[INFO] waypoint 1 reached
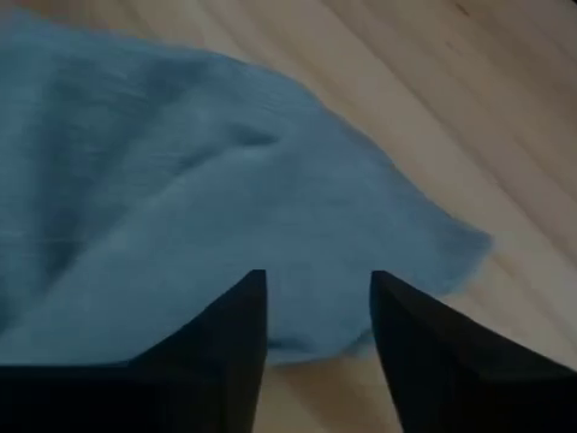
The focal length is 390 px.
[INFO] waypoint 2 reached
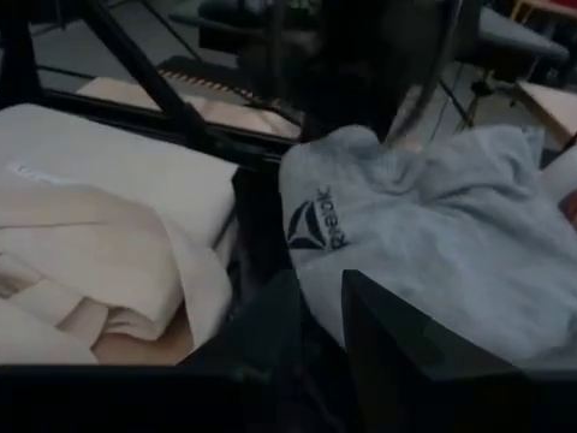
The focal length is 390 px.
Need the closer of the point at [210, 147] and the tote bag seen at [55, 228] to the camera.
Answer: Closer: the tote bag seen at [55, 228]
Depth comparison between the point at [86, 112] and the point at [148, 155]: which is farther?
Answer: The point at [86, 112], by depth.
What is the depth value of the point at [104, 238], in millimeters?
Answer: Around 314mm.
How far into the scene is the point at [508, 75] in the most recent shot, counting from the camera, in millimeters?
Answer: The point at [508, 75] in the most recent shot sits about 772mm away.
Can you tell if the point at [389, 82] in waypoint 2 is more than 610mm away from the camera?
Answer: No.
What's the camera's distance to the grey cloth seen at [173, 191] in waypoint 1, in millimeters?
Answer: The depth is 170mm.
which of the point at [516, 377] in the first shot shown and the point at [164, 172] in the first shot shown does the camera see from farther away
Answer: The more distant is the point at [164, 172] in the first shot shown.
